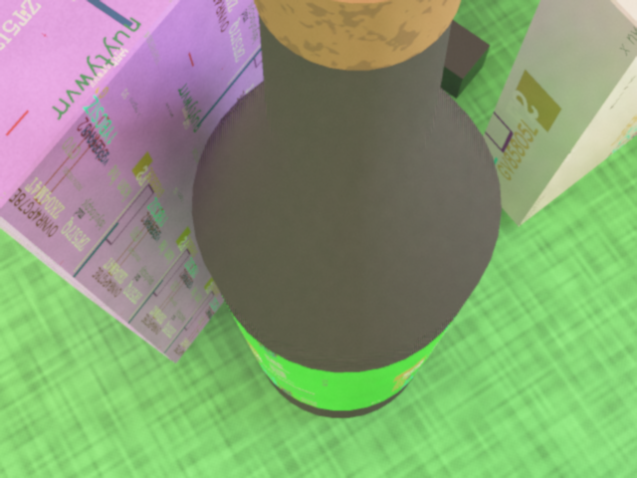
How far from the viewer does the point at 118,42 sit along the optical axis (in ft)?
0.632

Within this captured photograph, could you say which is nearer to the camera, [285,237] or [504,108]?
[285,237]

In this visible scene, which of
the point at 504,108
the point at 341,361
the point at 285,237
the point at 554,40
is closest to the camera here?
the point at 285,237

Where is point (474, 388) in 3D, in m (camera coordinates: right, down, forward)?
(0.068, 0.066, 0.389)

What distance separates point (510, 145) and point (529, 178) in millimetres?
16

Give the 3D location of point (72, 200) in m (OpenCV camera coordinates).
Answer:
(-0.058, -0.009, 0.209)

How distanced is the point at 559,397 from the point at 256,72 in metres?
0.212

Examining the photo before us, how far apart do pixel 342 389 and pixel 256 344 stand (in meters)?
0.040

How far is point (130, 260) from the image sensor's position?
26.7 cm

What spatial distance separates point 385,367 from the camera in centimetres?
24.4

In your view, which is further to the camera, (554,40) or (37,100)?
(554,40)

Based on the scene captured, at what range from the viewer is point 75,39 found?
193 mm

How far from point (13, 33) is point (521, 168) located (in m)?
0.228

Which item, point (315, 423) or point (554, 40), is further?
point (315, 423)

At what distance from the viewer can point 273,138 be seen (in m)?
0.164

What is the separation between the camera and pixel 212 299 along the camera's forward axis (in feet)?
1.248

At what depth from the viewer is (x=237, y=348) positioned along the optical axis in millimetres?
395

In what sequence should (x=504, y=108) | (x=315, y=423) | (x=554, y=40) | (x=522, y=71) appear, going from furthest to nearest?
(x=315, y=423) → (x=504, y=108) → (x=522, y=71) → (x=554, y=40)

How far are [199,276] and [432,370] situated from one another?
0.382ft

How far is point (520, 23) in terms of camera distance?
17.24 inches

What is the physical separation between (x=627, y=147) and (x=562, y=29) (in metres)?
0.163

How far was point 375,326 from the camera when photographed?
200 mm

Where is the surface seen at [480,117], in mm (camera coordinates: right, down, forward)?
(77, -58, 424)
